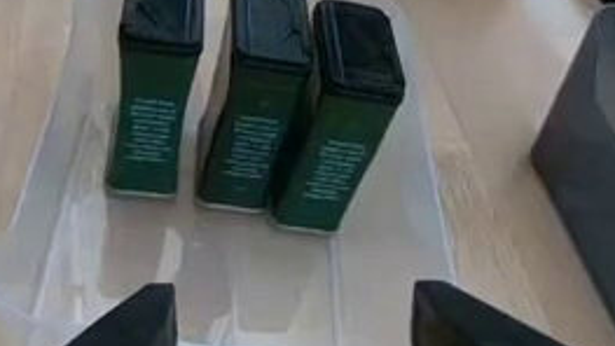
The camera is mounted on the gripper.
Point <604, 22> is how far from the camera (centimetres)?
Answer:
~37.7 cm
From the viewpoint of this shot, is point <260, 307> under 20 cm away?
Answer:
no
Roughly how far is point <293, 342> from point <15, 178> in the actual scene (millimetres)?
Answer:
~138 mm
